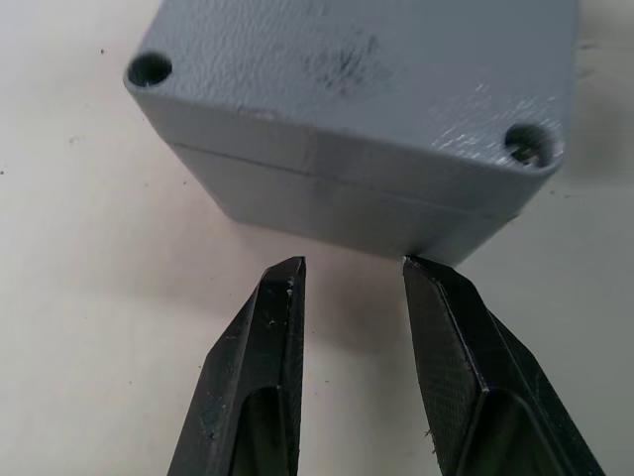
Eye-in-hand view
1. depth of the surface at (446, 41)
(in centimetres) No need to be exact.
7
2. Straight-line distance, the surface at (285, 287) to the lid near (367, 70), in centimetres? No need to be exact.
4
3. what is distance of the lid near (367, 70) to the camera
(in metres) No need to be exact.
0.06
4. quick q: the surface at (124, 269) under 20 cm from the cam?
yes
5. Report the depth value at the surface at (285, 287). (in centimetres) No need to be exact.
8
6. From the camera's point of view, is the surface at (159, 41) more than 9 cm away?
no
